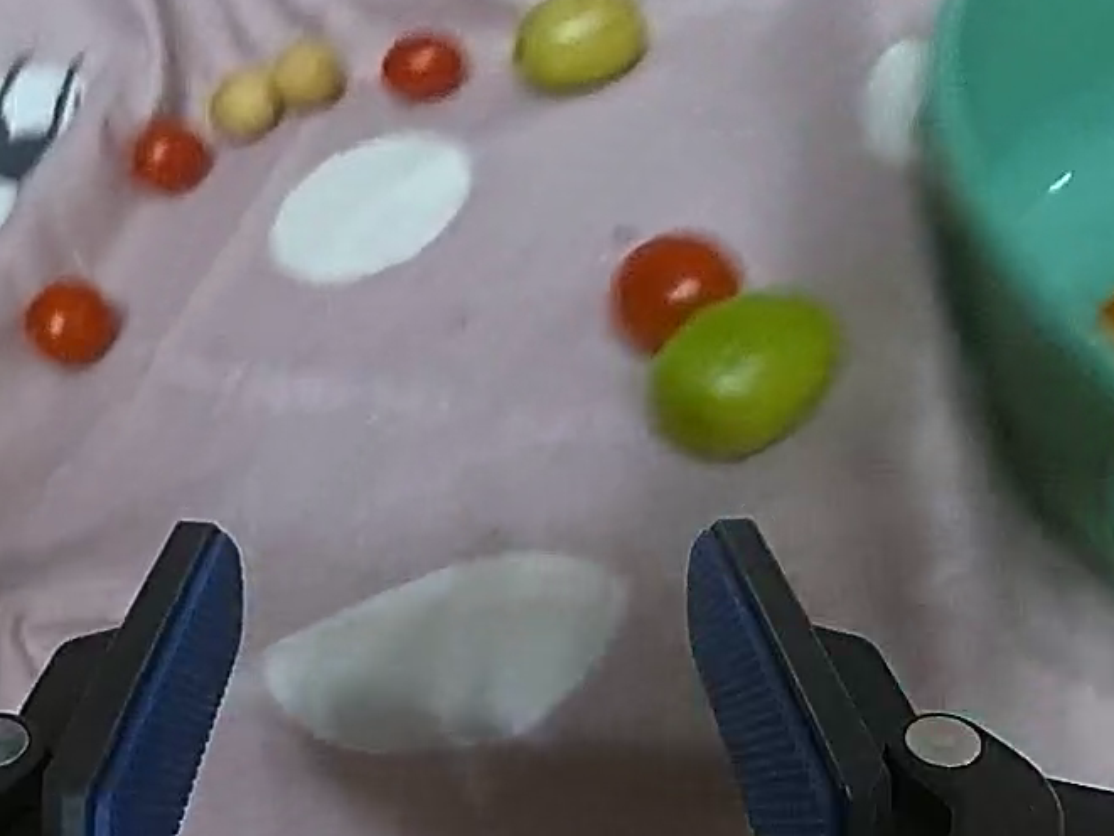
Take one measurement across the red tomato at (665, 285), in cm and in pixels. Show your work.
True size: about 3.2 cm
Edge pixels: (612, 323), (720, 246)
Size in the image = sqrt((720 - 612)^2 + (323 - 246)^2) = 133 px
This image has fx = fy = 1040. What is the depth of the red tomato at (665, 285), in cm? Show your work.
Distance from the camera = focal length * true size / size in the image = 1040 * 3.2 / 133 = 25.0 cm
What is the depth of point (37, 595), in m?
0.216
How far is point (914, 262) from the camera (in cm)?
20.9
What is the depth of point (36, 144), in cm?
39.4
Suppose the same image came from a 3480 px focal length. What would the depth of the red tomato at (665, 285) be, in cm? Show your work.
Distance from the camera = focal length * true size / size in the image = 3480 * 3.2 / 133 = 83.7 cm
